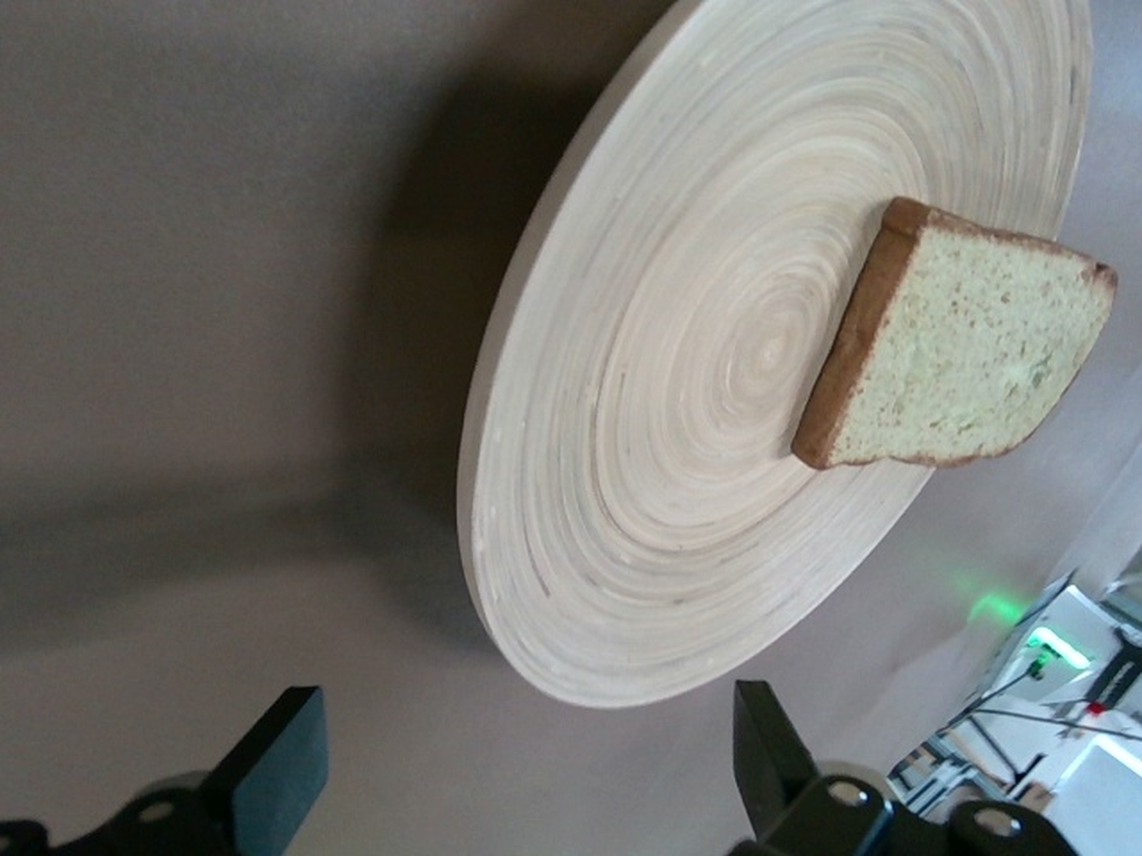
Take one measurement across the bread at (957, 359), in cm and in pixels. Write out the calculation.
True size ≈ 10.8 cm
Edge pixels: (915, 462), (1009, 233)
Size in the image = sqrt((1009 - 915)^2 + (462 - 233)^2) = 248 px
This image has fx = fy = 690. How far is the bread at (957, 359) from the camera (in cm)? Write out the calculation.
Depth = focal length * true size / size in the image = 690 * 10.8 / 248 = 30.0 cm
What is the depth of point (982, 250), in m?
0.272
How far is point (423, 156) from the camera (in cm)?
16.7
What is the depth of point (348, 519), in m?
0.208
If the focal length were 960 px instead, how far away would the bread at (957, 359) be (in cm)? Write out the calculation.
Depth = focal length * true size / size in the image = 960 * 10.8 / 248 = 41.8 cm
